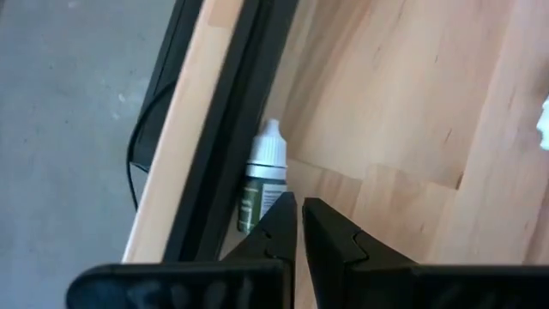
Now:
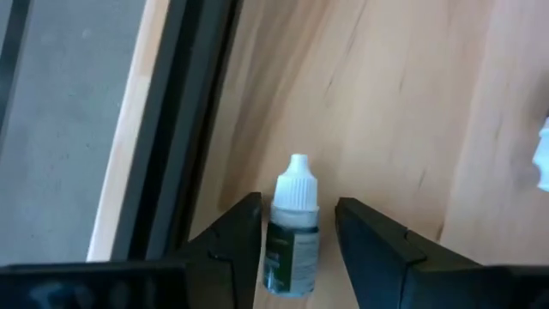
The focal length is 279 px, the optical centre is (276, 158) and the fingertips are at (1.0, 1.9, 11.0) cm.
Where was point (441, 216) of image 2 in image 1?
[461, 168]
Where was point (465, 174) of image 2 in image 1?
[482, 135]
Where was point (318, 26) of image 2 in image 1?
out of view
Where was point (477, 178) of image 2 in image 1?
[491, 139]
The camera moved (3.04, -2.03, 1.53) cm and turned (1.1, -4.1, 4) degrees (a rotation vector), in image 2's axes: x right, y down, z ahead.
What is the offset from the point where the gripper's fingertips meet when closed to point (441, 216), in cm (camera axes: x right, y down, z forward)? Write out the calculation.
Match in image 1: (461, 168)
Lens distortion: small
With the camera's turn undone = (461, 168) rotated by (-1.1, 4.1, -4) degrees = (492, 160)
Parallax in y = 160 - 216 = -56 px
Pixels from centre = 160 - 158 = 2 px
Depth = (focal length · move down - pixels from centre · move ahead) / parallax = (279 · (-2.03) - 2 · 1.53) / (-56) = (-566.37 - 3.06) / (-56) = -569.43 / (-56) = 10.2 cm
Right of the camera = (x - centre x) · depth / focal length = (441 - 276) · 10.2 / 279 = 6.0 cm
Down from the camera = (y - centre y) · depth / focal length = (216 - 158) · 10.2 / 279 = 2.1 cm
From the fingertips = (right, down, depth) - fingertips = (6.0, 2.1, 10.2) - (1.0, 1.9, 11.0) = (5.0, 0.2, -0.8) cm
If I closed now, would that point be between the fingertips? no
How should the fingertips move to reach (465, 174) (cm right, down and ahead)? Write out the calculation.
Match in image 1: (482, 135)
Lens distortion: small
With the camera's turn undone = (482, 135) rotated by (-1.1, 4.1, -4) degrees = (512, 123)
Parallax in y = 123 - 174 = -51 px
Pixels from centre = 123 - 158 = -35 px
Depth = (focal length · move down - pixels from centre · move ahead) / parallax = (279 · (-2.03) - (-35) · 1.53) / (-51) = (-566.37 - (-53.55)) / (-51) = -512.82 / (-51) = 10.1 cm
Right of the camera = (x - centre x) · depth / focal length = (465 - 276) · 10.1 / 279 = 6.8 cm
Down from the camera = (y - centre y) · depth / focal length = (174 - 158) · 10.1 / 279 = 0.6 cm
From the fingertips = (right, down, depth) - fingertips = (6.8, 0.6, 10.1) - (1.0, 1.9, 11.0) = (5.8, -1.3, -0.9) cm
If I closed now, would that point be between the fingertips? no
